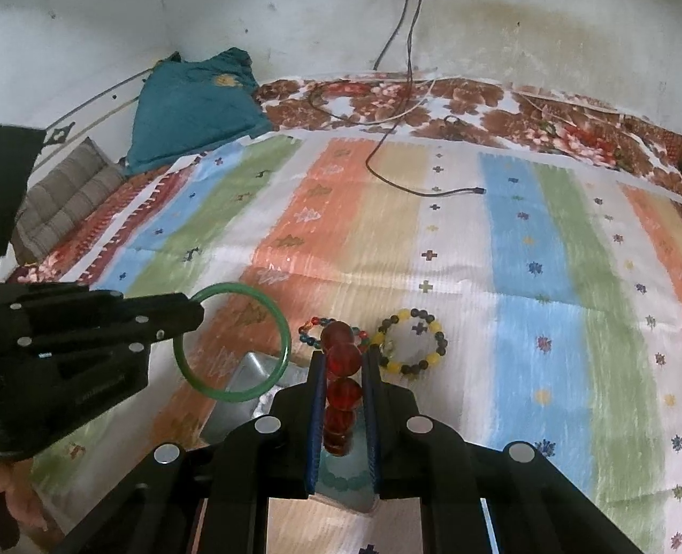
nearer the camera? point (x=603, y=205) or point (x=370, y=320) point (x=370, y=320)
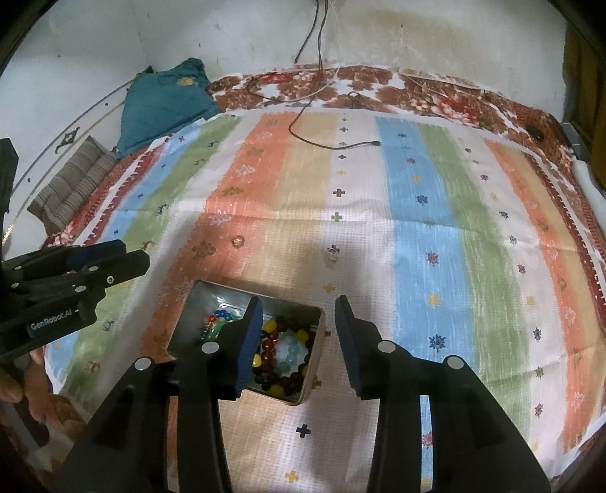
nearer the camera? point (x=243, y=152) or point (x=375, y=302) point (x=375, y=302)
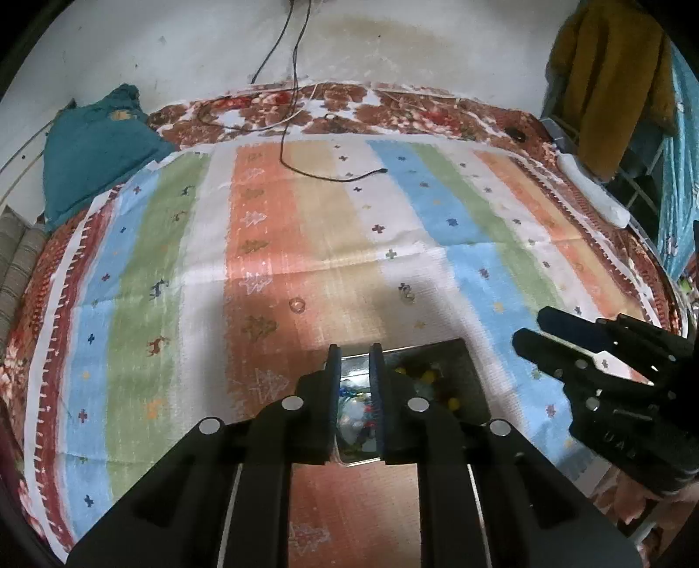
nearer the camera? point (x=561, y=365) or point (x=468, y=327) point (x=561, y=365)
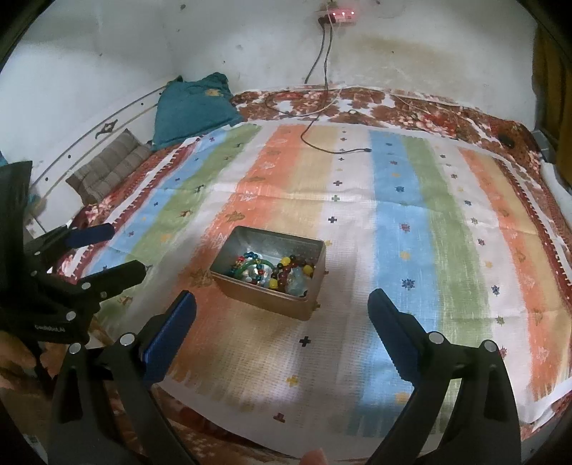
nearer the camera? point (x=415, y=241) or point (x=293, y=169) point (x=415, y=241)
